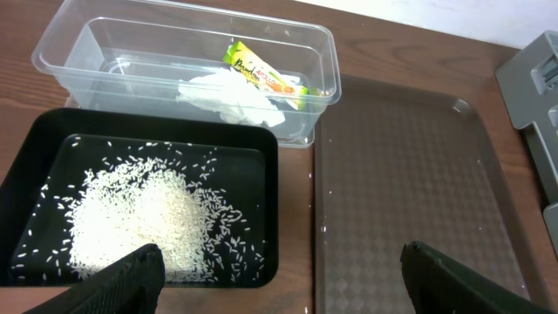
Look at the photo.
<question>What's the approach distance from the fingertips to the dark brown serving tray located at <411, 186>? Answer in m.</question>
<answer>0.274</answer>
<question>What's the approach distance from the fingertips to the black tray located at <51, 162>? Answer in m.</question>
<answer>0.216</answer>
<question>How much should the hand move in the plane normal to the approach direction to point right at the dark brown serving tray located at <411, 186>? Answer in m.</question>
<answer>right: 0.187 / down: 0.142</answer>
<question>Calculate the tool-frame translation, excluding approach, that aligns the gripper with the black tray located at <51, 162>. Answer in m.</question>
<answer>left: 0.265 / down: 0.075</answer>
